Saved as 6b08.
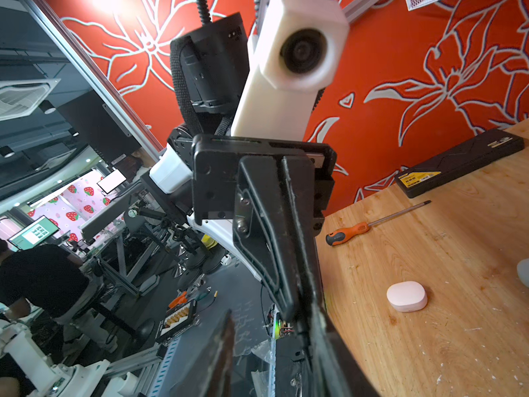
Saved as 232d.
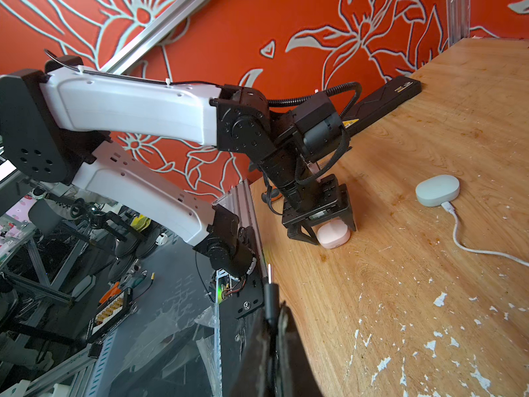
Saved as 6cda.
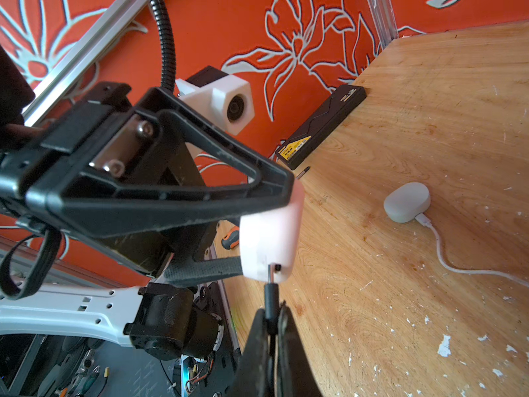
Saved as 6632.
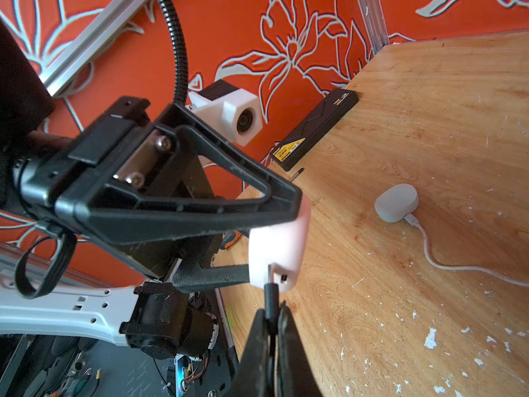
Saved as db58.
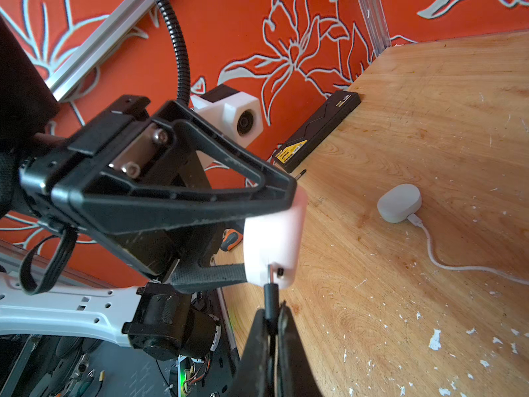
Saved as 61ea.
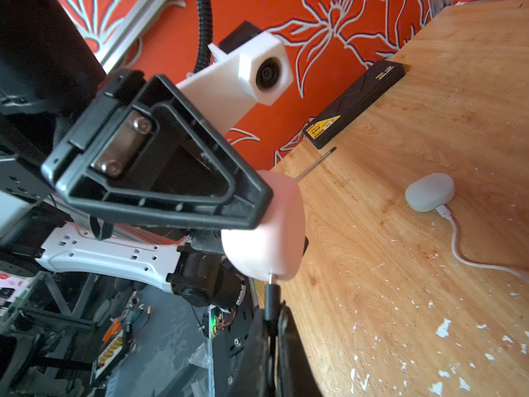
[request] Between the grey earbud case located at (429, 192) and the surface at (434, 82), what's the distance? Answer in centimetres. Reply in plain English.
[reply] Somewhere around 26.8 centimetres.
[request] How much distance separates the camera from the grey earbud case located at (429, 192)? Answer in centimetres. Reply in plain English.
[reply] I'd estimate 30.0 centimetres.
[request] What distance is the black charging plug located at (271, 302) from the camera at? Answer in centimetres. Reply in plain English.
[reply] Maybe 8.8 centimetres.
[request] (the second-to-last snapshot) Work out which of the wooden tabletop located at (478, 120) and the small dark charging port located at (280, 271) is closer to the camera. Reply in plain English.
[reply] The small dark charging port, I think.
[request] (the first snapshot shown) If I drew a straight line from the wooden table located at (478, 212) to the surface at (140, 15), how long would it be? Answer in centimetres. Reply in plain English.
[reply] It's about 86.3 centimetres.
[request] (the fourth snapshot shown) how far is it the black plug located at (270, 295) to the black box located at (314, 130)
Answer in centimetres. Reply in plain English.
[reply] Around 50.8 centimetres, point to point.
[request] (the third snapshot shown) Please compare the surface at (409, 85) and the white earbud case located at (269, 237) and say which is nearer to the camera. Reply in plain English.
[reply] Going with the white earbud case located at (269, 237).
